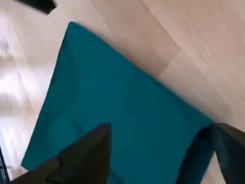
need to line the fingers up with the towel near (121, 139), which way, left or right? left
Guess how far the towel near (121, 139) is from the lens. Answer in inches. No need to be exact. Just the number. 10
